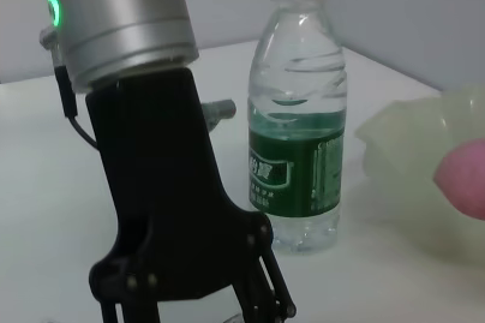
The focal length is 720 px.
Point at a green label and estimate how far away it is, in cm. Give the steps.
Position in the image: (297, 174)
Edges: (249, 173), (341, 173)
Span in the image = 341 - 249 = 92 px
Actual span ≈ 5.7 cm
Depth = focal length * actual span / span in the image = 720 * 5.7 / 92 = 44.6 cm
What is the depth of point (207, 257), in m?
0.305
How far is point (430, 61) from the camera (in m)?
0.727
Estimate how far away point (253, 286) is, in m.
0.333
